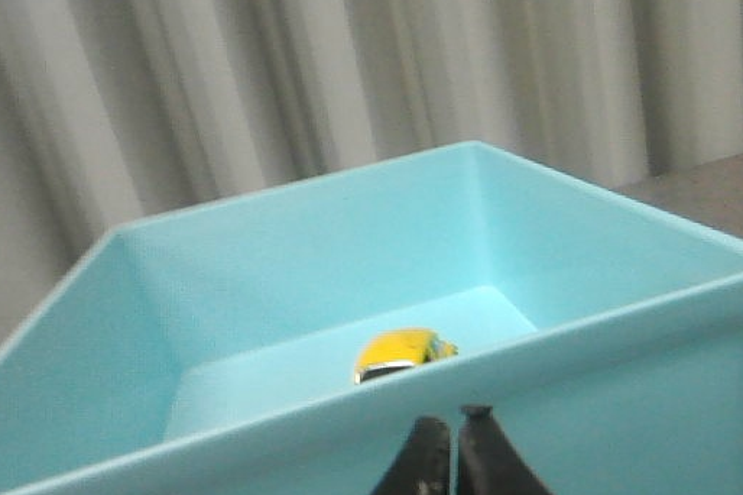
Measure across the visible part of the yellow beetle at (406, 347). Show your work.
Real span: about 4.3 cm
Endpoints: (358, 362), (440, 337)
Span in pixels = sqrt((440 - 358)^2 + (362 - 337)^2) = 86 px
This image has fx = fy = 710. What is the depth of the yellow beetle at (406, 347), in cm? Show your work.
Distance from the camera = focal length * real span / span in pixels = 710 * 4.3 / 86 = 35.5 cm
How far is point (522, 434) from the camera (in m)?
0.189
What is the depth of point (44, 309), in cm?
31.7
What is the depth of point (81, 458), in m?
0.294
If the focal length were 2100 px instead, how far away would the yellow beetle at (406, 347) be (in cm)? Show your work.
Distance from the camera = focal length * real span / span in pixels = 2100 * 4.3 / 86 = 105.0 cm
